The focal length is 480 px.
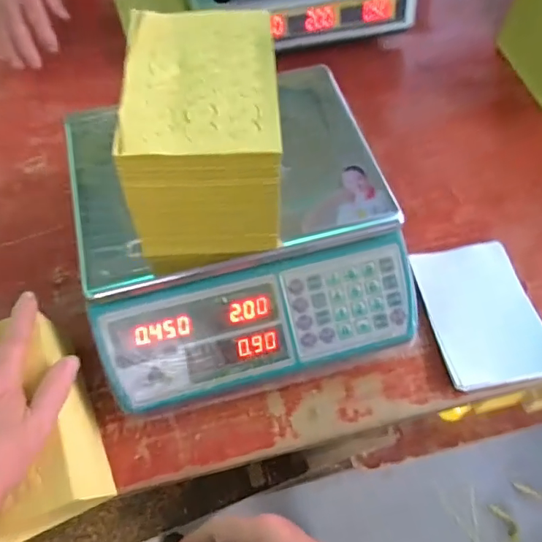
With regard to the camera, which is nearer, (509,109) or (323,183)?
(323,183)

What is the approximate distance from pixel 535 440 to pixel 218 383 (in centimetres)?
115.9

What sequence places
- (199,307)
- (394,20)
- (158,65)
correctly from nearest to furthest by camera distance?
(158,65) < (199,307) < (394,20)

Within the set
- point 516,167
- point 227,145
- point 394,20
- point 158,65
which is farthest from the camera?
point 394,20

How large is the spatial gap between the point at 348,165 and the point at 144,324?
0.811 feet

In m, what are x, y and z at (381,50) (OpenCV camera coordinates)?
(0.164, -0.326, 0.706)

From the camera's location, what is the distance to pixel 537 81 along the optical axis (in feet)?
2.110

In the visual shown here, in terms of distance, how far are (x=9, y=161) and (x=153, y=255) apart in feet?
1.090

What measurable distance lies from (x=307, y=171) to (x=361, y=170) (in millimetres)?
55

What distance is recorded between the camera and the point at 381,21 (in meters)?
0.674

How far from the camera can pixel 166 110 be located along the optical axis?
0.353 m

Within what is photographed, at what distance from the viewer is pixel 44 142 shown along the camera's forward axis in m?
0.630

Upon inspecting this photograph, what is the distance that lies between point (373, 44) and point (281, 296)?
470 mm

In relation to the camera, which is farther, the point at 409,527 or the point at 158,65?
the point at 409,527

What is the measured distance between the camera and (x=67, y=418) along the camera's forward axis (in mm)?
414

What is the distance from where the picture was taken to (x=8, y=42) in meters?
0.651

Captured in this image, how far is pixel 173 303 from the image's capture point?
43.3 centimetres

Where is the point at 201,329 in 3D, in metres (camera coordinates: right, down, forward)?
(-0.064, 0.054, 0.435)

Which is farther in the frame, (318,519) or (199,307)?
(318,519)

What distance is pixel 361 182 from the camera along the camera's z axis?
0.463 metres

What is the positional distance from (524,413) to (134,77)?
95.1cm

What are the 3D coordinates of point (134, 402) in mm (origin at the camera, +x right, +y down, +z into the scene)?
(-120, 116, 421)

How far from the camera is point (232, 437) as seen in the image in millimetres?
445
